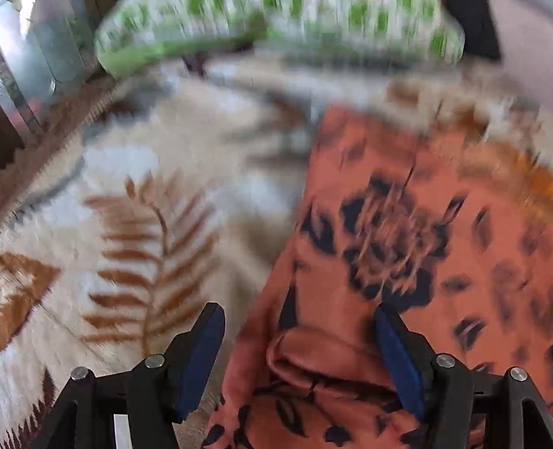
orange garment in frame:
1
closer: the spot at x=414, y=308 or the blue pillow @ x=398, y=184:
not in the image
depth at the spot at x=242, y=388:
11.0 cm
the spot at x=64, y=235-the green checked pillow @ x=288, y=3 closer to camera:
the spot at x=64, y=235
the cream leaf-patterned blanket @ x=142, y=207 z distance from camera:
20.0 cm
